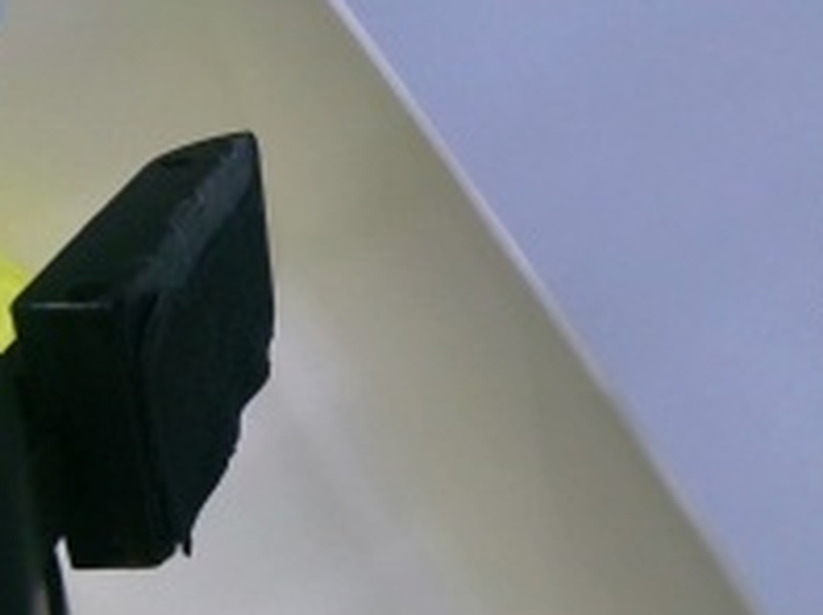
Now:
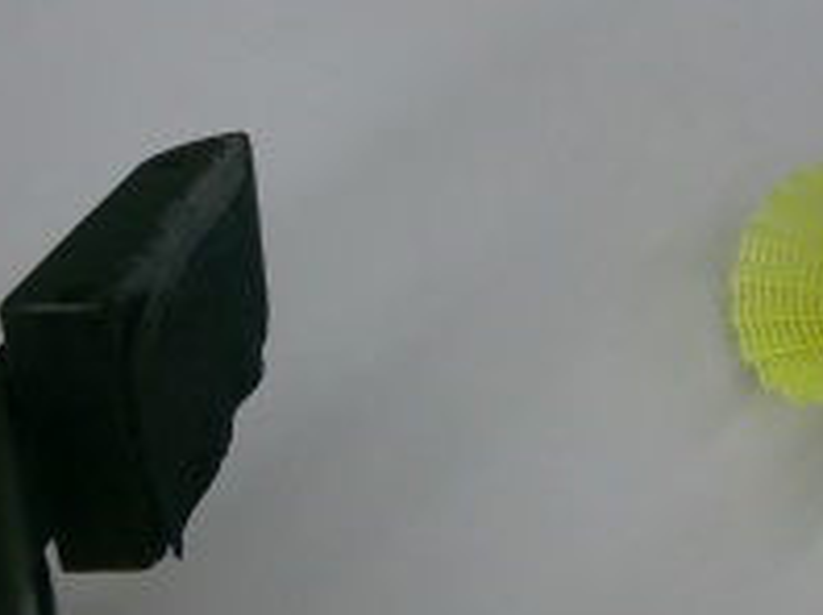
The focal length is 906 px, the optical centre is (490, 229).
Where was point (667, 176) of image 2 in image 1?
out of view
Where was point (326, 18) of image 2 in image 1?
[637, 32]
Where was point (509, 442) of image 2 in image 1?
[783, 416]
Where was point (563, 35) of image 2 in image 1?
out of view
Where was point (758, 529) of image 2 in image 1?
out of view
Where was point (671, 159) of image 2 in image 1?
out of view
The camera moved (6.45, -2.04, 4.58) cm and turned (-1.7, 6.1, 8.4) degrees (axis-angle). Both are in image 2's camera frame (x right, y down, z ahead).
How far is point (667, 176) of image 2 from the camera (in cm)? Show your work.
Match in image 1: out of view, so can't triangulate
Depth by eye ~ 30.4 cm
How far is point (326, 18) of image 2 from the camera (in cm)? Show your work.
Match in image 1: (637, 32)
Lens distortion: small
With the camera's turn undone = (637, 32) rotated by (1.7, -6.1, -8.4) degrees = (508, -7)
Parallax in x = 508 - 326 = 182 px
Pixels from centre = 508 - 490 = 18 px
Depth = (focal length * move right - pixels from centre * move ahead) / parallax = (906 * 6.45 - 18 * 4.58) / 182 = (5843.7 - 82.44) / 182 = 5761.26 / 182 = 31.7 cm
